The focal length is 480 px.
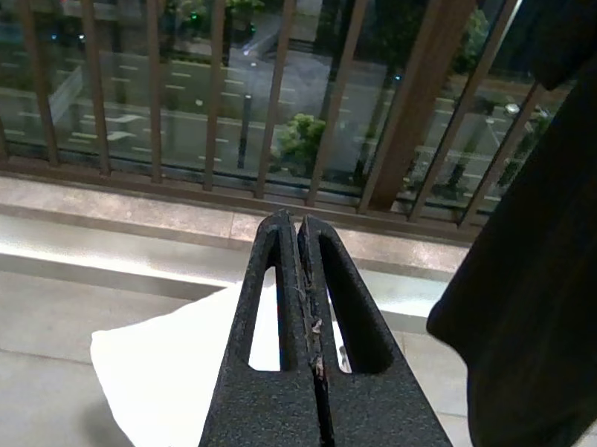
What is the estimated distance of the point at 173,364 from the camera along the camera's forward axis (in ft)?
2.568

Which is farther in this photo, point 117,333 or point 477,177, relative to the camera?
point 477,177

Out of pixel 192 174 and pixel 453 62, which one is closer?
pixel 453 62

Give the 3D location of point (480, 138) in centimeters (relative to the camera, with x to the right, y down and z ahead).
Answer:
(39.7, -18.7, 110.2)

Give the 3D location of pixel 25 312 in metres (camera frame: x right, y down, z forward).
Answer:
(-0.719, 0.233, 1.209)

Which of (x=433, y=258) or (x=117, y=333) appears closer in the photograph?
(x=117, y=333)

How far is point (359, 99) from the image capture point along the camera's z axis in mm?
1054

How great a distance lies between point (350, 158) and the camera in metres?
1.167

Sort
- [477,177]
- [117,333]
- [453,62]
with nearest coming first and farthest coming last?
1. [117,333]
2. [453,62]
3. [477,177]

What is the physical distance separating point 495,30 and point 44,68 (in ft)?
2.974

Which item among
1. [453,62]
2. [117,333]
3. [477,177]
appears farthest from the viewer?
[477,177]

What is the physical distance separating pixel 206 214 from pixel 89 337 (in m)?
0.439

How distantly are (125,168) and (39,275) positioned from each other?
422 millimetres

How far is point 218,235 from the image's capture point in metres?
1.159

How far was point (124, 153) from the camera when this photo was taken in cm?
116.0

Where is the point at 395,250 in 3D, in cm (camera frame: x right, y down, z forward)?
(23.9, 6.6, 122.0)

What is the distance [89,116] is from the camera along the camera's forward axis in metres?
1.083

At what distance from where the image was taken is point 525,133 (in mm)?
1062

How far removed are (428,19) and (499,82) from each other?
212 millimetres

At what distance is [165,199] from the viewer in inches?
46.97

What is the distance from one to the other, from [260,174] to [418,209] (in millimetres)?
390

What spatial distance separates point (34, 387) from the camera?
1072 millimetres

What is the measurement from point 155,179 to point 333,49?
51.7 centimetres
